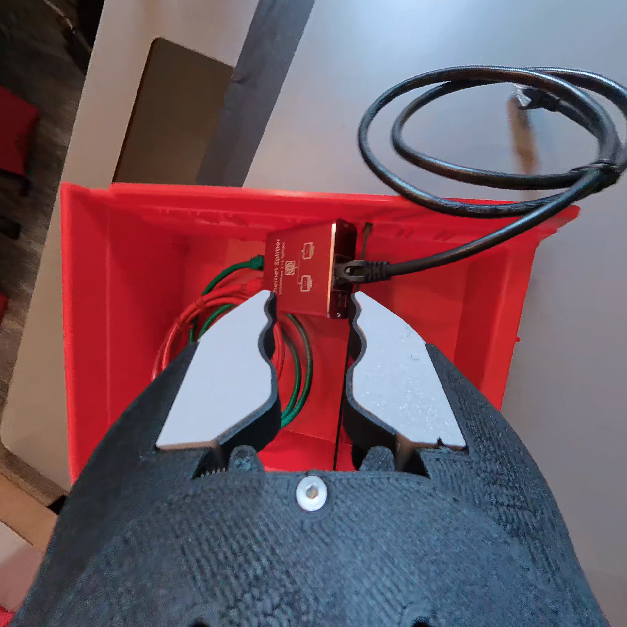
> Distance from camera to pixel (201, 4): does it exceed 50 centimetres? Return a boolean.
false
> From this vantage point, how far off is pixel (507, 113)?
20 centimetres
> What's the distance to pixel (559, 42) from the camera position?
19 centimetres
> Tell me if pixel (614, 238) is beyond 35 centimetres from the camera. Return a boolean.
false
